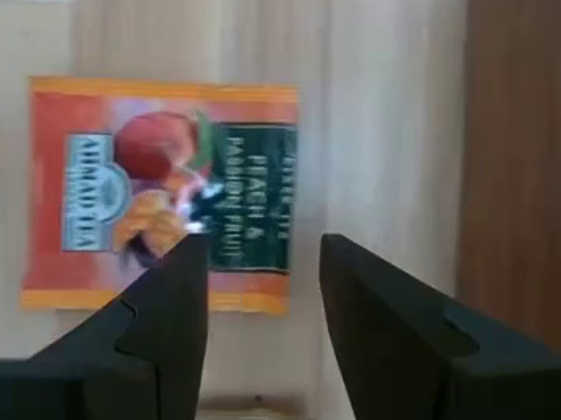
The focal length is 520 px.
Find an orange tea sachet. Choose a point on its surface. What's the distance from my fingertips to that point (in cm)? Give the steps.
Where the fingertips would meet: at (266, 252), depth: about 10.9 cm
Orange tea sachet: at (162, 162), depth: about 15.1 cm
Ahead = object depth - fingertip depth = 15.1 - 10.9 = 4.2 cm
Right of the fingertips: about -2.6 cm
Down from the fingertips: about -1.9 cm
Distance = sqrt(ahead^2 + right^2 + down^2) = sqrt(4.2^2 + (-2.6)^2 + (-1.9)^2) = 5.3 cm
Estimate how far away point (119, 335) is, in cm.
6.4
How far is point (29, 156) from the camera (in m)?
0.15
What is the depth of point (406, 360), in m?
0.07
